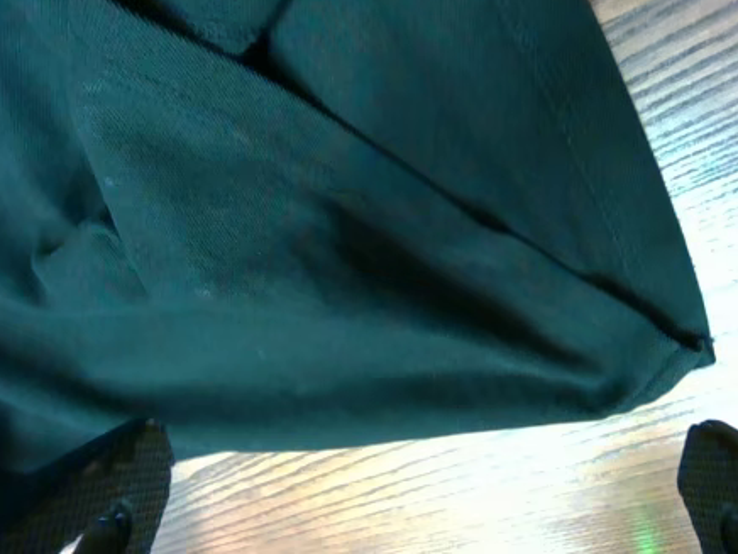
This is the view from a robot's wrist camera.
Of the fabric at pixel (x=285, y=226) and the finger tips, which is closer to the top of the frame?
The fabric at pixel (x=285, y=226).

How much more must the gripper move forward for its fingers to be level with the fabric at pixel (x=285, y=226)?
Approximately 9.2 cm.

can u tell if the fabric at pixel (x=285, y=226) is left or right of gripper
left

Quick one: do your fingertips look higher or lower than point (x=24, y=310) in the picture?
Lower.

